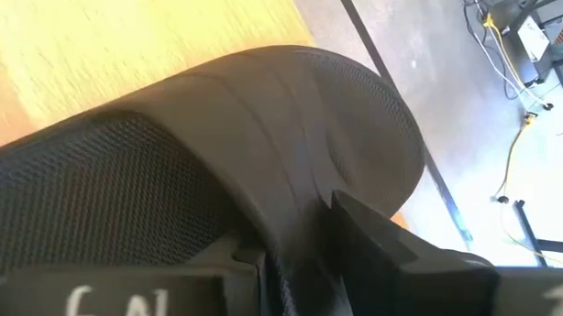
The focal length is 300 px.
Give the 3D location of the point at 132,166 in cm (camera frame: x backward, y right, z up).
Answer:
(-10.6, -5.3, -0.3)

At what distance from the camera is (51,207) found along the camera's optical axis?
0.312 feet

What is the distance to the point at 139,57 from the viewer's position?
0.392ft

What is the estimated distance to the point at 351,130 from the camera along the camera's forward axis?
0.532 feet

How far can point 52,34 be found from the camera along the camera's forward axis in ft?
0.35

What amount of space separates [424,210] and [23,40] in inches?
62.30

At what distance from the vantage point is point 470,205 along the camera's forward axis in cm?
160.7

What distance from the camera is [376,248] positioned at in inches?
2.62

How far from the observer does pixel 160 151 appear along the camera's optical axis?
0.355 ft

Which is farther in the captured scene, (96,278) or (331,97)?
(331,97)

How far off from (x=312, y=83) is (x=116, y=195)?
9.8 cm

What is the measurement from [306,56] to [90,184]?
4.22 inches

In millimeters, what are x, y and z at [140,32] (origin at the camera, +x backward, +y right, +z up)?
(-120, -57, 51)

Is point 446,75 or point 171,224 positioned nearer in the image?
point 171,224

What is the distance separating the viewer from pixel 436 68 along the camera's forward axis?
1586 mm

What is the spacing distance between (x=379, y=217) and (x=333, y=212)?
2.1 centimetres

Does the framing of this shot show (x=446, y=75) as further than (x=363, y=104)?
Yes

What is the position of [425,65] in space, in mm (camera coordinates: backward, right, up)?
(-1545, 746, 482)

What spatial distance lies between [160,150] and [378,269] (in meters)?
0.08

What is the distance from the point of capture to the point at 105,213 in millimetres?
102

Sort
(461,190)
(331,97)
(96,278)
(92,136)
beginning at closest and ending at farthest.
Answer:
1. (96,278)
2. (92,136)
3. (331,97)
4. (461,190)

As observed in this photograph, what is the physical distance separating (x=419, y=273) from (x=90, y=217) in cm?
10.1

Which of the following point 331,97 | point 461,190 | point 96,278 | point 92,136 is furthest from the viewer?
point 461,190
